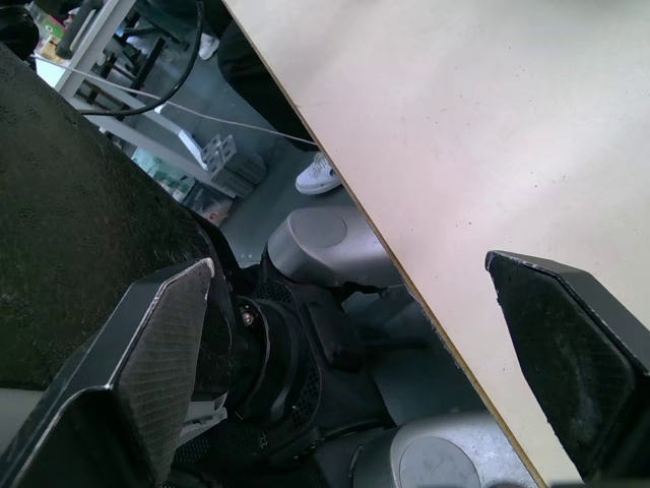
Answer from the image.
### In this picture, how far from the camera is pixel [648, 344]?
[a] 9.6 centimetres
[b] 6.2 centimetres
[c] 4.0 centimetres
b

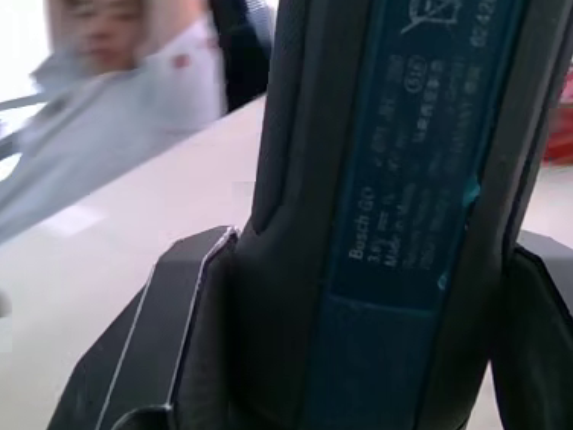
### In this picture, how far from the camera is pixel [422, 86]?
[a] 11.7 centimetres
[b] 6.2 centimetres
b

